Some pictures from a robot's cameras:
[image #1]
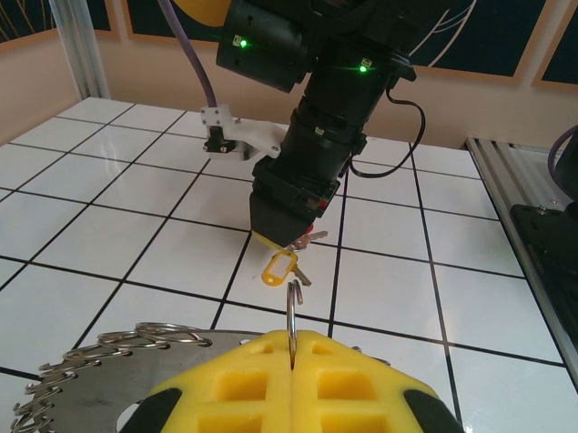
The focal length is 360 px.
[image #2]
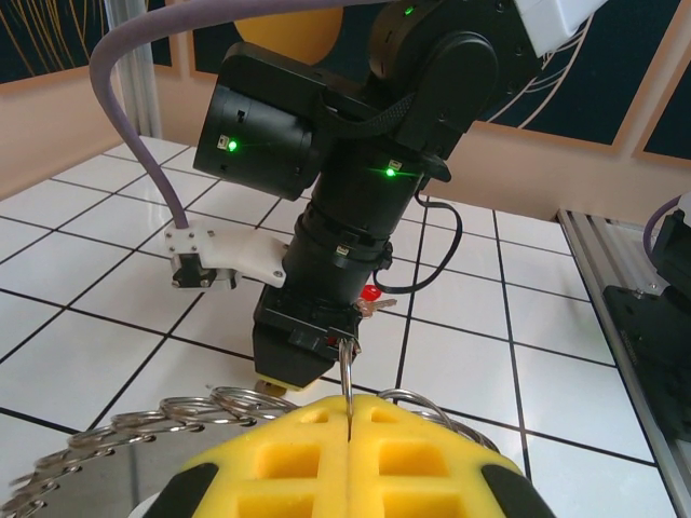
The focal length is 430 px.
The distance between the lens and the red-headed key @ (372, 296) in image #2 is 17.3 in.
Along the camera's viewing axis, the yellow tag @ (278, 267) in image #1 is 14.4 in out.
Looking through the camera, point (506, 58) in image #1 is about 22.2 in away.
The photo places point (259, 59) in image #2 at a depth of 7.8 in.
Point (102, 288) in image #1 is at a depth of 13.1 in.
